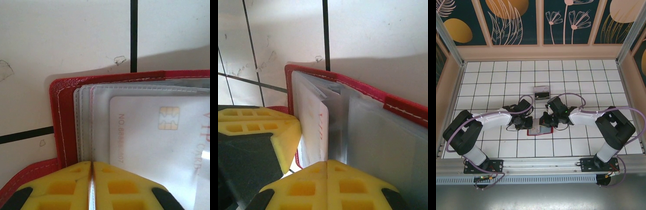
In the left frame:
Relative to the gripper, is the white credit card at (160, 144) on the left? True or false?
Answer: False
